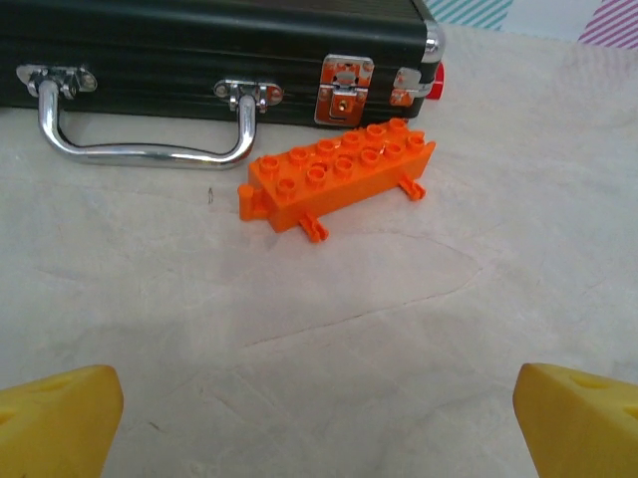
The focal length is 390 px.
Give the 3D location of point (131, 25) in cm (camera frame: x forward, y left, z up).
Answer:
(18.3, 8.6, 10.2)

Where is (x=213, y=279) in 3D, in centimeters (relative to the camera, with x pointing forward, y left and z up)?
(16.7, 4.2, -1.7)

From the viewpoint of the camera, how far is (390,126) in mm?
217

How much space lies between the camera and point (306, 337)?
0.156m

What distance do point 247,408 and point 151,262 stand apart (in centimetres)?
7.5

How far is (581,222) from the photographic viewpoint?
221 millimetres

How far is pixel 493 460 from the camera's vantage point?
5.36 inches

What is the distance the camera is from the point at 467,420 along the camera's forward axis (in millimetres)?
144

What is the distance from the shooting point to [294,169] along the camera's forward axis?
0.191m

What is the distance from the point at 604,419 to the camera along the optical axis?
0.066 meters

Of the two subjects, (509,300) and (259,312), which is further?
(509,300)

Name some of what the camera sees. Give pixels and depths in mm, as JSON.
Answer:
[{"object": "black case", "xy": [199, 45], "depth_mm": 192}, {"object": "orange studded brick", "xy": [339, 174], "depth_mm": 191}]

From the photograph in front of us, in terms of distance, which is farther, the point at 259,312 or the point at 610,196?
the point at 610,196

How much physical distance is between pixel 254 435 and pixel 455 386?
0.078 metres

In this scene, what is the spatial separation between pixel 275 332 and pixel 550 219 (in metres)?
0.169

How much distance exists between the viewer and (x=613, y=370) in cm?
16.4

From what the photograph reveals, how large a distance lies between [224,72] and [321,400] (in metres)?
0.166

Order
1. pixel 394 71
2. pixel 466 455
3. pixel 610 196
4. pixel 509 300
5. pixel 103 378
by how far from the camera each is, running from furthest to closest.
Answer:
pixel 610 196, pixel 394 71, pixel 509 300, pixel 466 455, pixel 103 378
